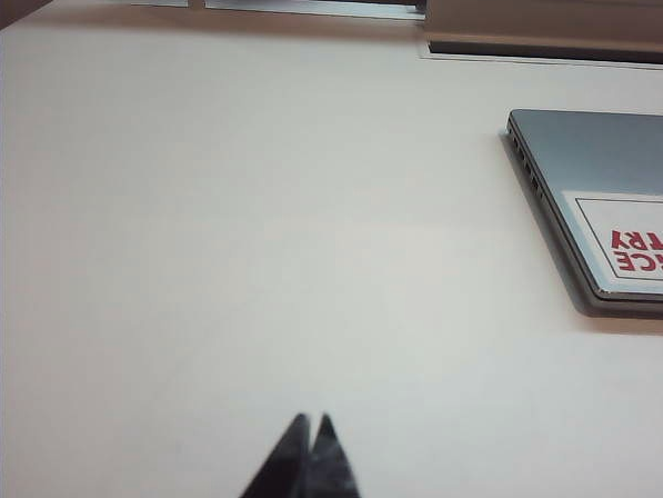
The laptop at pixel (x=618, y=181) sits 34.5 centimetres from the gripper's fingertips.
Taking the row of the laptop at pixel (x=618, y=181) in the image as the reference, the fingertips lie below it.
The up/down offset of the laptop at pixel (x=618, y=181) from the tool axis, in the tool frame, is 6.7 centimetres down.
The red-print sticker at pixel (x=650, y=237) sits 29.6 centimetres from the gripper's fingertips.
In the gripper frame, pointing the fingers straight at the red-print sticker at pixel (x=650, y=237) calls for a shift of 18.8 centimetres right and 7.8 centimetres down.
